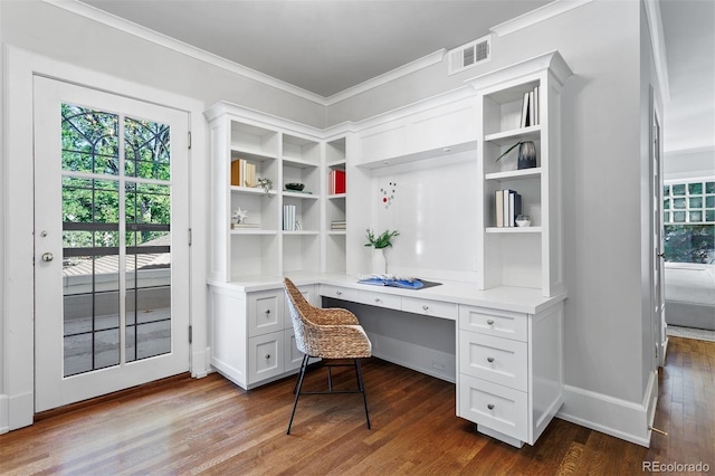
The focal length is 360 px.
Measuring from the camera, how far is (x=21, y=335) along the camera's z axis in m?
2.22

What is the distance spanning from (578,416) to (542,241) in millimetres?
1144

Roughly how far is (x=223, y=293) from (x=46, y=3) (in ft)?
7.42

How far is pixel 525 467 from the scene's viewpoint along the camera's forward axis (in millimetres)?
1818

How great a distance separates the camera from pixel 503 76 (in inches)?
90.0

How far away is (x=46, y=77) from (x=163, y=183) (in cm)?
94

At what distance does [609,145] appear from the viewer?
219 centimetres

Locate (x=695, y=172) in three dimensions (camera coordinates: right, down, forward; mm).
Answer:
(6035, -1167, 6367)

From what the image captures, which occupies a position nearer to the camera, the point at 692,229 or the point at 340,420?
the point at 340,420

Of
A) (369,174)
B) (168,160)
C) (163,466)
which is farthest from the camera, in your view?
(369,174)

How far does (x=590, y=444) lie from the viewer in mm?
2025

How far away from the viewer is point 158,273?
282 cm

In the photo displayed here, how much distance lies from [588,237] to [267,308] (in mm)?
2314

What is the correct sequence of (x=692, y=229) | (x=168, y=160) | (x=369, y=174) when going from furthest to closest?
(x=692, y=229), (x=369, y=174), (x=168, y=160)

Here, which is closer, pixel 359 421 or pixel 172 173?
pixel 359 421

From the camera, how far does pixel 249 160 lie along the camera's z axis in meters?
3.35

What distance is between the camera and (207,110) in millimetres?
3014

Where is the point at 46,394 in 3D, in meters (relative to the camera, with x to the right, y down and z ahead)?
(-2.01, 1.02, 2.31)

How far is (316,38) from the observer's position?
2818 mm

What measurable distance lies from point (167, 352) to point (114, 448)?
0.95 meters

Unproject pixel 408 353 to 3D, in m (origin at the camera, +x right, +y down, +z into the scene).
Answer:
(0.46, 1.04, 3.20)

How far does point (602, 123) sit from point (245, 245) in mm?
2911
